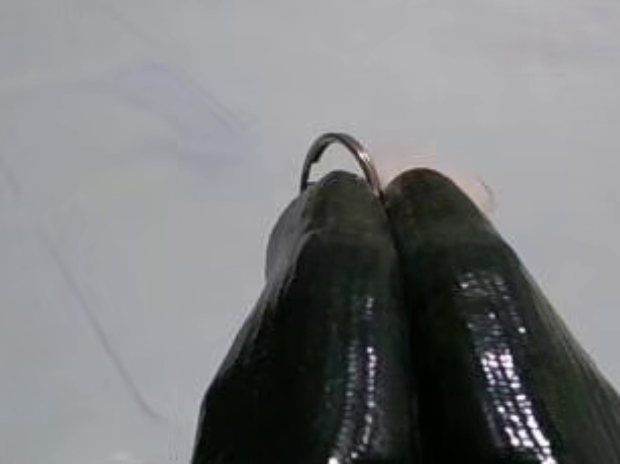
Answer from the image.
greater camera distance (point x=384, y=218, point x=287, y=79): Point x=287, y=79.
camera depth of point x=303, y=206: 3.7 inches.
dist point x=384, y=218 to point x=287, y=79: 13.3 inches.
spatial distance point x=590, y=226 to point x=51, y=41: 11.1 inches.
